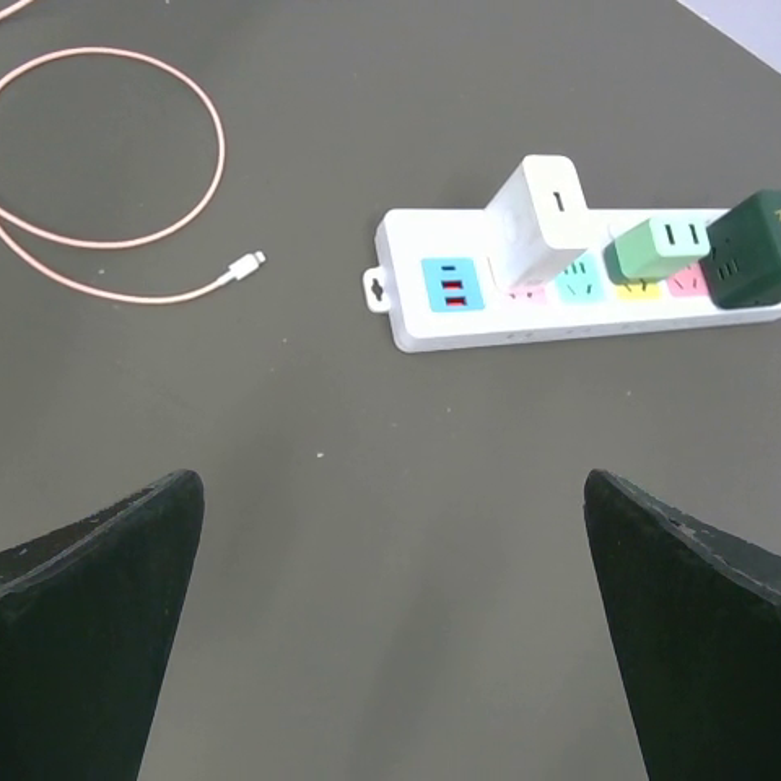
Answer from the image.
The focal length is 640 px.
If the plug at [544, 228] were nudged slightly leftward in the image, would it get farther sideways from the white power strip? No
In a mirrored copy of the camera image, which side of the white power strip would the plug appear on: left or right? Left
